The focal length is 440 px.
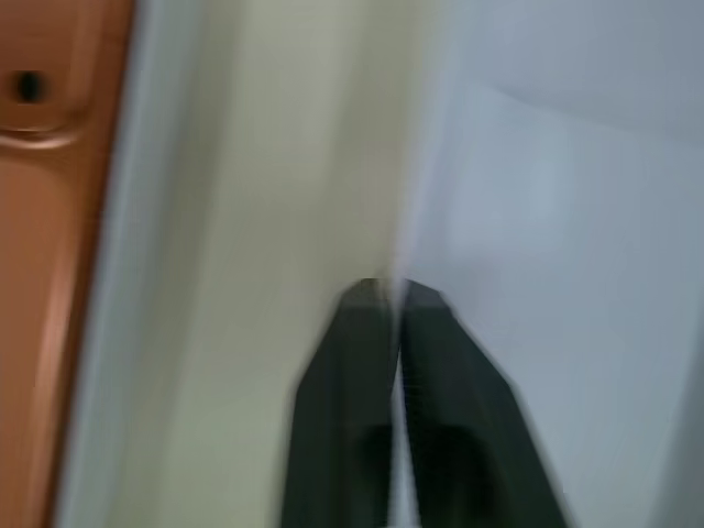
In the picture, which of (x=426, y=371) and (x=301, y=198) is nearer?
(x=426, y=371)

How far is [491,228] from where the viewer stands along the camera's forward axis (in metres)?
0.10

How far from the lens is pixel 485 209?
0.334 feet

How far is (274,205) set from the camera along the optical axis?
0.10 meters

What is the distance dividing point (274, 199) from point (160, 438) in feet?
0.20

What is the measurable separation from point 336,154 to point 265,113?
0.063 ft

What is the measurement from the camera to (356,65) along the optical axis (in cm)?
10.3

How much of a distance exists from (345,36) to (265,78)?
0.02 m

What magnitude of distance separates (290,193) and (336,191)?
11mm

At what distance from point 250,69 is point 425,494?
0.10 meters

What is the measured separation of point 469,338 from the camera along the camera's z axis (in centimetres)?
7.3

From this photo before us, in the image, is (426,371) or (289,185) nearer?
(426,371)

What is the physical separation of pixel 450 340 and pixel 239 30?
0.278ft

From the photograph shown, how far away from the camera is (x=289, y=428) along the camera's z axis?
0.06 metres

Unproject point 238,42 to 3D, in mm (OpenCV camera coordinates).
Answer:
(-25, -52, 101)

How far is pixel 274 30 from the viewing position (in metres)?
0.10

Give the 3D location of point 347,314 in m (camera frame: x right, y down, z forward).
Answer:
(0.000, 0.009, 0.077)

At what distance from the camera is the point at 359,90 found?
0.10 meters

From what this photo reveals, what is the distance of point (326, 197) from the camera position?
0.10 m

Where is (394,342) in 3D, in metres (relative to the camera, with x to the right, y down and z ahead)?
(0.008, 0.014, 0.076)

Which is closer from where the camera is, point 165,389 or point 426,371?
point 426,371
